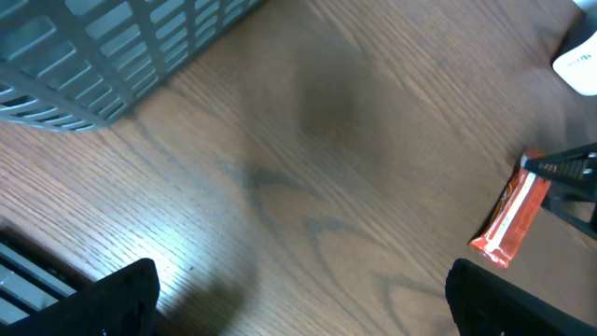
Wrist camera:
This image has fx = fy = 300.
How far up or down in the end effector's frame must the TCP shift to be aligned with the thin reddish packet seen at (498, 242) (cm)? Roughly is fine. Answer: 18 down
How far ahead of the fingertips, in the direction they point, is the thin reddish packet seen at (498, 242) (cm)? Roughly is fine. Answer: 23
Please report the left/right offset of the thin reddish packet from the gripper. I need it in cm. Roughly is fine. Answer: 25 to the right
